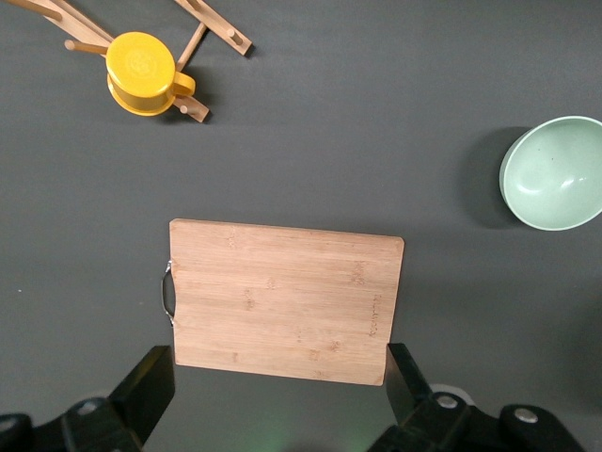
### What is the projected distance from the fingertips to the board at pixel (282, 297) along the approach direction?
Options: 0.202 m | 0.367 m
0.367 m

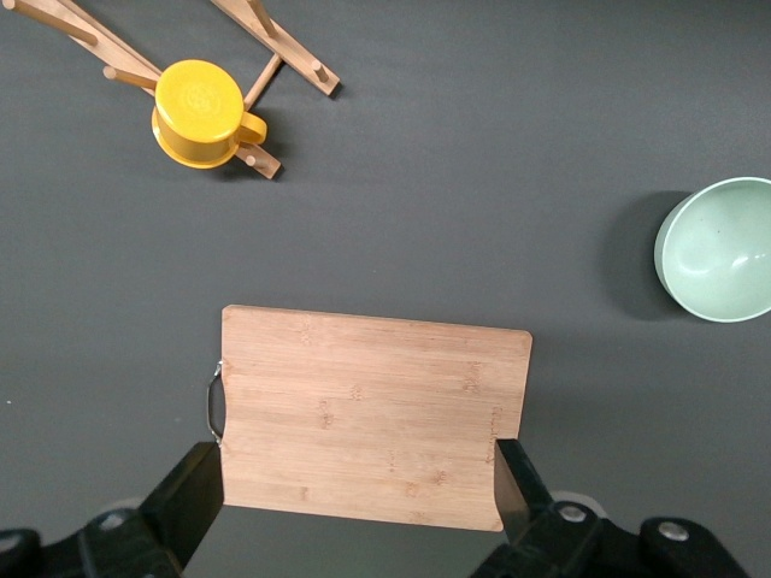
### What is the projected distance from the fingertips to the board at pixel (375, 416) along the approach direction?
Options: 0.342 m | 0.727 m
0.342 m

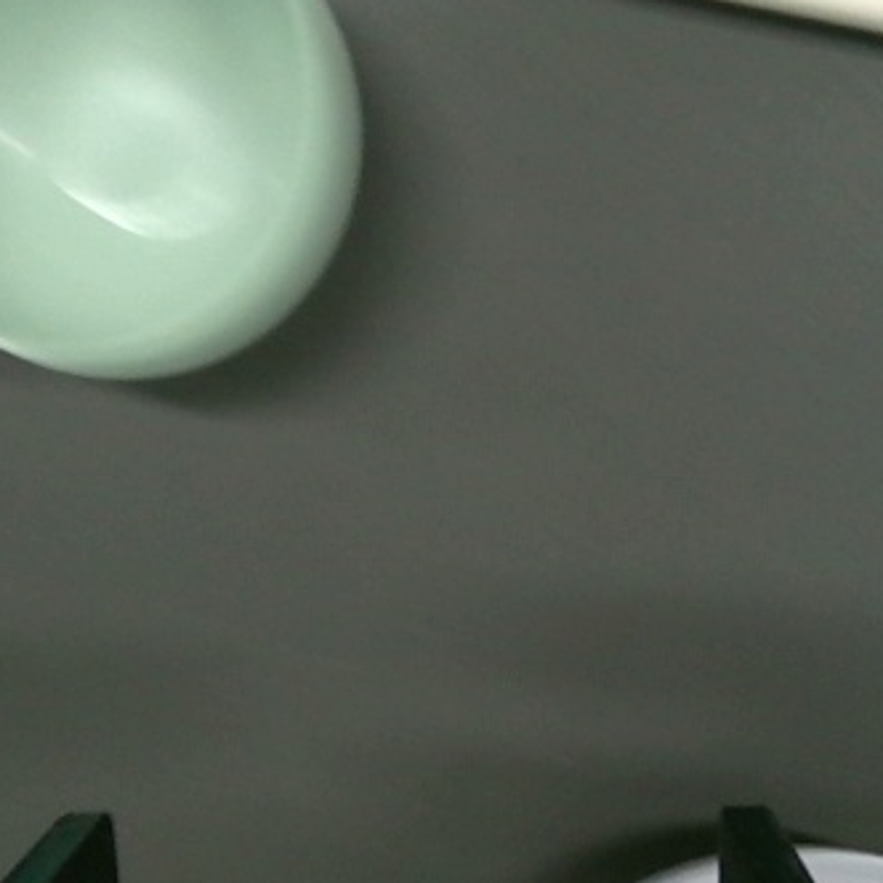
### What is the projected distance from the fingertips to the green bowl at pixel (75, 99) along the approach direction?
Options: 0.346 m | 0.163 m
0.163 m

